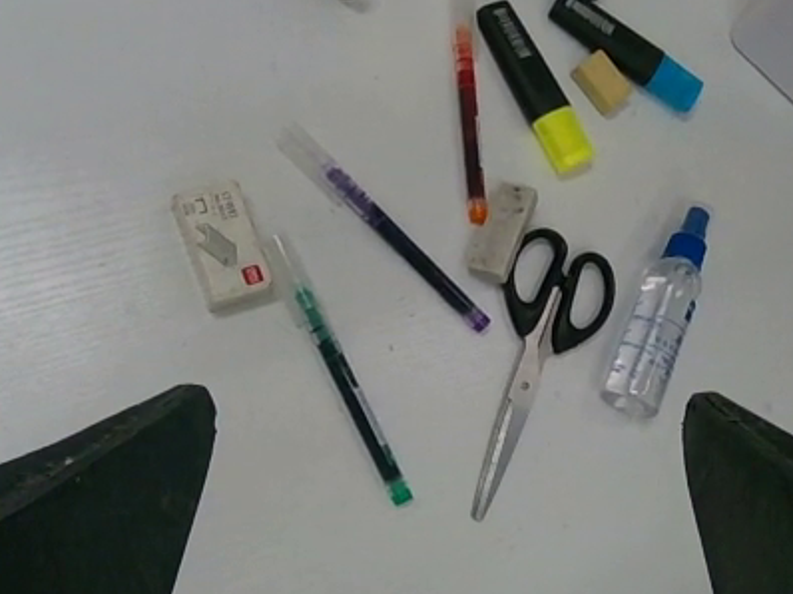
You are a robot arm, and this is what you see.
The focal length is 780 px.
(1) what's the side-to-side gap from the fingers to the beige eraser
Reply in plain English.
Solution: Roughly 8.0 centimetres to the right for the beige eraser.
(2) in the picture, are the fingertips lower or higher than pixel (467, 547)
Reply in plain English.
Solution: In the picture, the fingertips appear higher than pixel (467, 547).
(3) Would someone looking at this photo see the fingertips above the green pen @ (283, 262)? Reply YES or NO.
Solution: NO.
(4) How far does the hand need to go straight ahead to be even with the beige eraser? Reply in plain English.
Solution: I'd say 31.3 centimetres.
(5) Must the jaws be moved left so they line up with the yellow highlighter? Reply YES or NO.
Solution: NO
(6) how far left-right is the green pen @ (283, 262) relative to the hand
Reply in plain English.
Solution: Looks like 8.6 centimetres to the left.
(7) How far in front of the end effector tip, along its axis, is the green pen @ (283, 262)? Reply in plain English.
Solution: Close to 17.5 centimetres.
